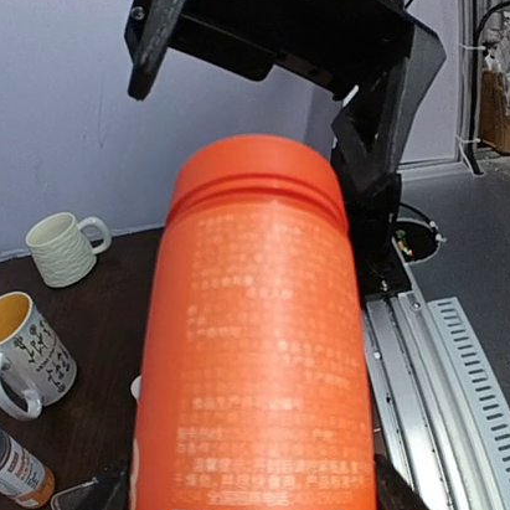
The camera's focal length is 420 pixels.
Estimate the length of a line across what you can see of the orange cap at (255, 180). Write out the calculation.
Physical size ~ 4.2 cm
Edge pixels: (178, 177), (338, 184)
Size in the image = sqrt((338 - 178)**2 + (184 - 177)**2) = 160 px
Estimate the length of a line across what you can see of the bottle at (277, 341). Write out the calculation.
Physical size ~ 4.5 cm
Edge pixels: (145, 341), (362, 341)
Size in the image = 362 - 145 = 217 px
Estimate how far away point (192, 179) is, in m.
0.103
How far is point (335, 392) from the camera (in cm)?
7.2
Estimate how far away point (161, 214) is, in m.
0.766
